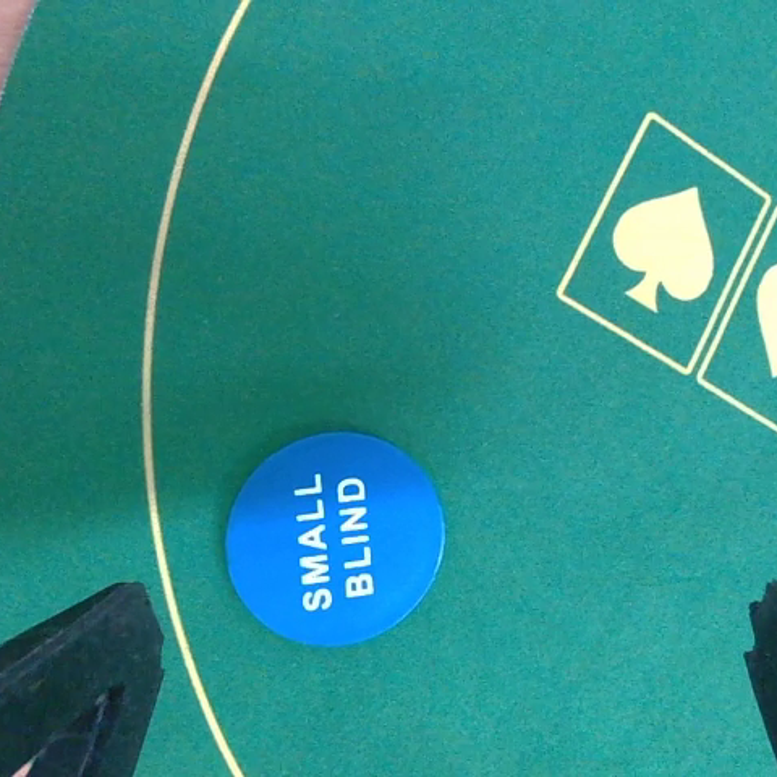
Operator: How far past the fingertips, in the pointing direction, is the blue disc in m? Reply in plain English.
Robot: Close to 0.044 m.
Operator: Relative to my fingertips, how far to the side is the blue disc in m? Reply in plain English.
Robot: That's 0.026 m left.
